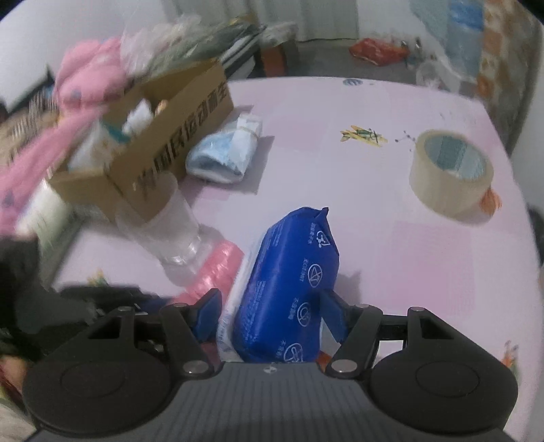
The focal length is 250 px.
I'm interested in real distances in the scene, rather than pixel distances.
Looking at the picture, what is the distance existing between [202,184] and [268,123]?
15.1cm

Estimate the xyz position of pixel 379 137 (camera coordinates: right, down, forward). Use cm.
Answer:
(15.1, -13.3, 31.4)

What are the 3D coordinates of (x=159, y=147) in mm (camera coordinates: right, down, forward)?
(-138, -106, 282)

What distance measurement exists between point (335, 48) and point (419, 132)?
2190 mm

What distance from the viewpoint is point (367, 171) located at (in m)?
0.282

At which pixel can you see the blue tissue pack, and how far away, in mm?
[289, 281], 121 mm

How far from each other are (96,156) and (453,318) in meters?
0.533

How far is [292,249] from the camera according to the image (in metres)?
0.127

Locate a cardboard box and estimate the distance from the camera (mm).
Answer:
[146, 142], 260 mm

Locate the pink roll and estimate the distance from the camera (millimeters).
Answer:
(213, 268), 203 millimeters

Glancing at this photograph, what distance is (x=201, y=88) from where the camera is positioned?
1.096 ft

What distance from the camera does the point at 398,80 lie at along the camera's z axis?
128.2 cm

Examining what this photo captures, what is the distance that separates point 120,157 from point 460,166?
388 millimetres

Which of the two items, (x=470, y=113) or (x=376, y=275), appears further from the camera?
(x=470, y=113)

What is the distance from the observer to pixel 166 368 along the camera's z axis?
0.055 meters

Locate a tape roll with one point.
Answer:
(452,170)

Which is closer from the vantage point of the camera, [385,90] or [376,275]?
[376,275]

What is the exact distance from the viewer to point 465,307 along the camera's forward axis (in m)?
0.170

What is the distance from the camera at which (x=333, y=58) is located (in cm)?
164.5

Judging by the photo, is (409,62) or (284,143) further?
(409,62)

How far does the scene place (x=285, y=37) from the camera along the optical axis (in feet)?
4.101
